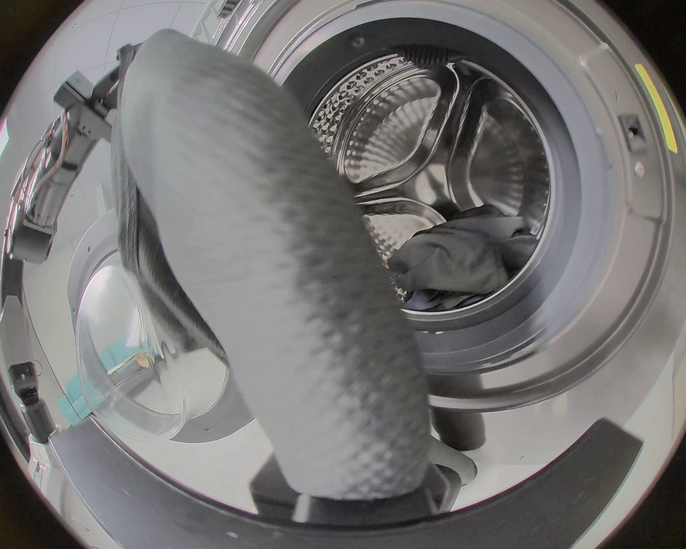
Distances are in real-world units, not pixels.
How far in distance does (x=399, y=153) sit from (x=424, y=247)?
239 millimetres

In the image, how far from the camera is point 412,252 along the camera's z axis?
24.8 centimetres

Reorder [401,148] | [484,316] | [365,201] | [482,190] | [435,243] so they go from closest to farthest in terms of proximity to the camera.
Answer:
1. [484,316]
2. [435,243]
3. [482,190]
4. [401,148]
5. [365,201]

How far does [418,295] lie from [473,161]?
0.903ft

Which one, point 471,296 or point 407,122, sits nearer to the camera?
point 471,296

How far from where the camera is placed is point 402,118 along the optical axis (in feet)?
1.005

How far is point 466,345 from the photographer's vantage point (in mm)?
153

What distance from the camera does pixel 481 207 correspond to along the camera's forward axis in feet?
0.855

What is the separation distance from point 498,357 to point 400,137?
0.411m

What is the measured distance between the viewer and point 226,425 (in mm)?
234

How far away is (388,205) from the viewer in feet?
1.333

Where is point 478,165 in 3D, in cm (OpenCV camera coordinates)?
(24.9, -20.3, 26.5)

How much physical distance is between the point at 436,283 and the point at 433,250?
0.148ft

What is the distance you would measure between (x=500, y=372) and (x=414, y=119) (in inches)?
17.21

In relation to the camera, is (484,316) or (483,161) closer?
(484,316)

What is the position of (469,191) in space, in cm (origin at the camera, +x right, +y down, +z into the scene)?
(23.5, -15.6, 28.6)

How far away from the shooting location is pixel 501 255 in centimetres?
18.9

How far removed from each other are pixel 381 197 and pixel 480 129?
0.836ft

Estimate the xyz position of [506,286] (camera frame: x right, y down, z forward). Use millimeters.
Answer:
(169, 12, 154)

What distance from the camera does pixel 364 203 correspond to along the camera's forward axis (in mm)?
441

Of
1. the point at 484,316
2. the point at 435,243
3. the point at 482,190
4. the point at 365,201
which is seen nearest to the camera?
the point at 484,316

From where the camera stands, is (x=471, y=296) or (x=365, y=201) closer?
(x=471, y=296)

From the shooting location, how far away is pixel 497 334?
0.130m
